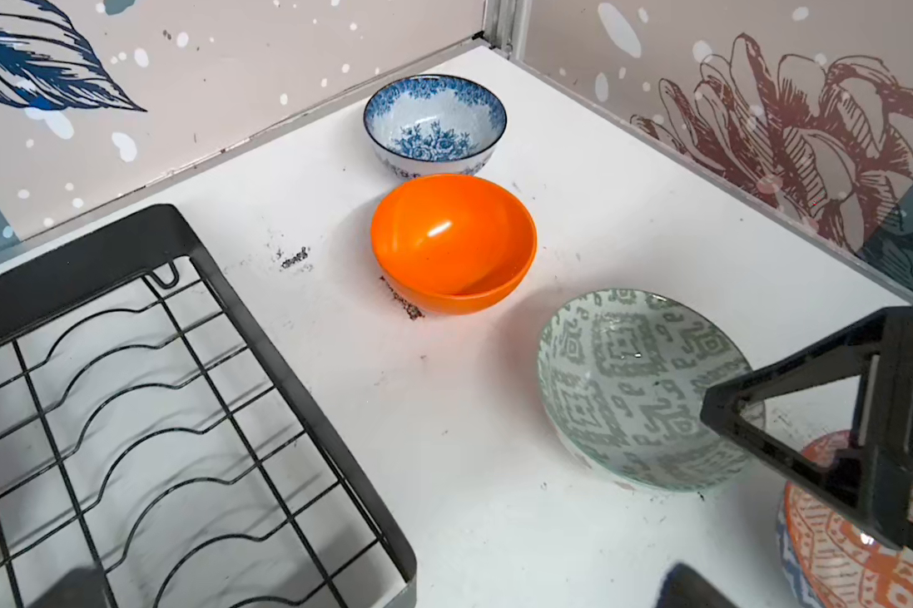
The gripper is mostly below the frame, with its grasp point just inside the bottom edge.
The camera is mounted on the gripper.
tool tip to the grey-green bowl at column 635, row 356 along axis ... 23.6 centimetres.
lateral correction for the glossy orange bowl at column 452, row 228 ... Right.
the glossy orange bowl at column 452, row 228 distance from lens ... 41.8 centimetres.
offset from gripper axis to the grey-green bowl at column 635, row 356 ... Right: 16.8 centimetres; down: 12.1 centimetres.
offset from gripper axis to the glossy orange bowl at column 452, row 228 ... Right: 5.9 centimetres; down: 7.4 centimetres.
